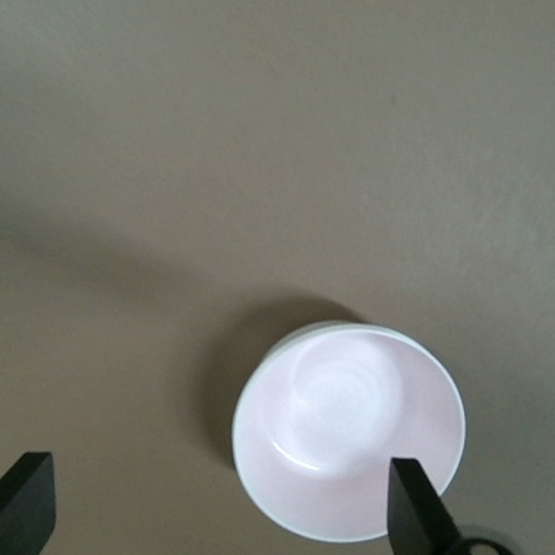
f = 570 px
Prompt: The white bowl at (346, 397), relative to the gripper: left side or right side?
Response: right

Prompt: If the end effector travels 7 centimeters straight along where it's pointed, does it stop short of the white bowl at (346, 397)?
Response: Yes.

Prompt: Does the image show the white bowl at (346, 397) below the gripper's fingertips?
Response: No.

